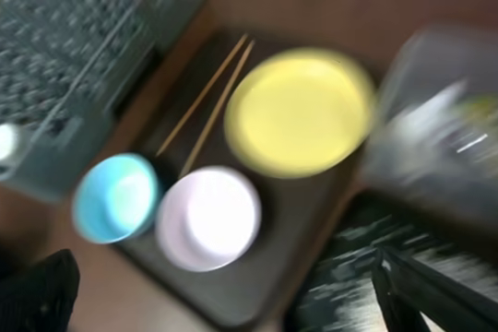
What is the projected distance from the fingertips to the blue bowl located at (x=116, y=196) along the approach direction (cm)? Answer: Approximately 31.5 cm.
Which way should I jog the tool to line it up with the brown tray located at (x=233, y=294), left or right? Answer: Hmm, right.
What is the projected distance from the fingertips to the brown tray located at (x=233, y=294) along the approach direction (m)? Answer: 0.187 m from the fingertips.
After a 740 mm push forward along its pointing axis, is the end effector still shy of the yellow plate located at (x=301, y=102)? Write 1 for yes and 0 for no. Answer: 0
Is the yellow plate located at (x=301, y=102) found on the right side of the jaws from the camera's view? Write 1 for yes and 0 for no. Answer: 1
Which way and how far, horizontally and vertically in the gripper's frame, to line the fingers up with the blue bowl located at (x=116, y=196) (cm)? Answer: Move the gripper 15.7 cm left and 15.9 cm down.
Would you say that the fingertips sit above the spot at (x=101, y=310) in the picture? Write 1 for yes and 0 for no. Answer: 1.
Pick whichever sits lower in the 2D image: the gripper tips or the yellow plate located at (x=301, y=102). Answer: The gripper tips are lower in the 2D image.
